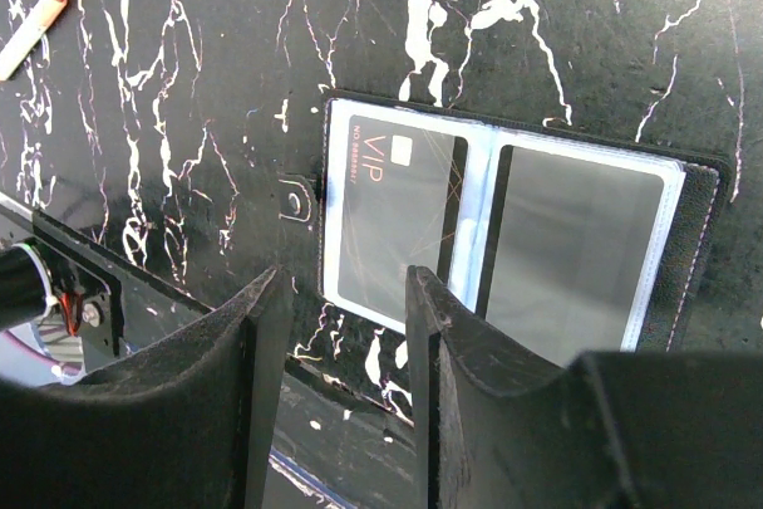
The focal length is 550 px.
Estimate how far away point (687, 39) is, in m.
0.163
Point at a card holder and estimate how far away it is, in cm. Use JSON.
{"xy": [448, 181], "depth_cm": 20.8}
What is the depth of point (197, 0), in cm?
27.8
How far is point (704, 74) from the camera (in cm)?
16.3
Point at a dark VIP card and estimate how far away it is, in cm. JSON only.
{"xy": [404, 160], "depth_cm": 21.6}
